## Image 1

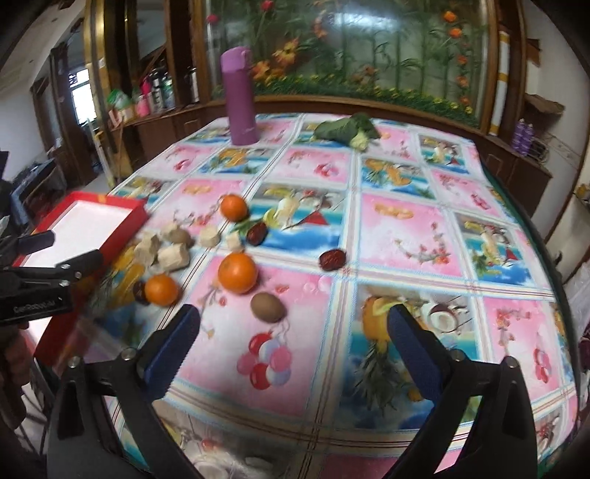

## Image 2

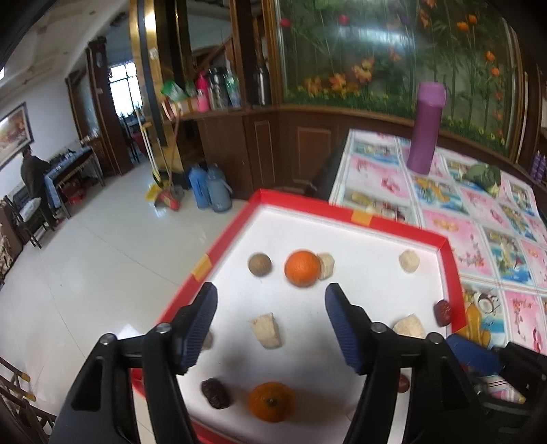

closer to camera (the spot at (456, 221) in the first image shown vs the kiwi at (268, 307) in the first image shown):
kiwi at (268, 307) in the first image shown
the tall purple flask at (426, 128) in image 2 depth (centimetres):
32.3
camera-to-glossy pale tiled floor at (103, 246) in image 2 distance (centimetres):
147.7
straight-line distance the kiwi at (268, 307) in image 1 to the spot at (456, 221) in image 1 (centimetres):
27.8
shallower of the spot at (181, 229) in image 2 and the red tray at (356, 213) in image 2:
red tray at (356, 213) in image 2
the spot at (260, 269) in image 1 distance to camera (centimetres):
21.4
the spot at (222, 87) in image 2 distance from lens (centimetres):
136.5
